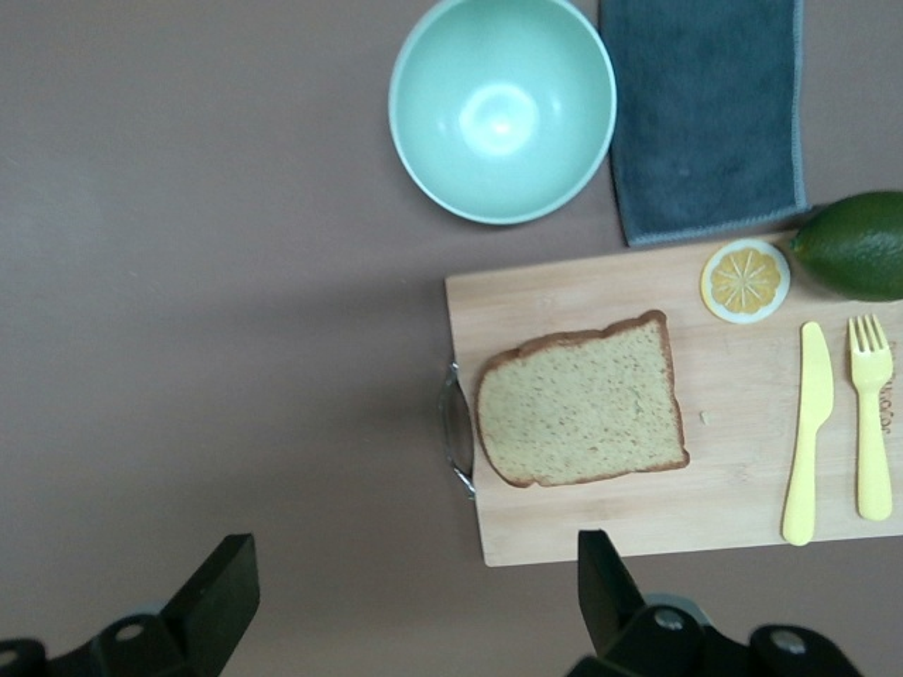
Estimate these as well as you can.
<question>What's the distance to the plain brown bread slice from the camera position in inches? A rough figure will do.</question>
<answer>Roughly 15 inches</answer>
<question>In the real world, how wide is the plain brown bread slice in inches? A rough figure will do.</question>
<answer>Roughly 5 inches</answer>
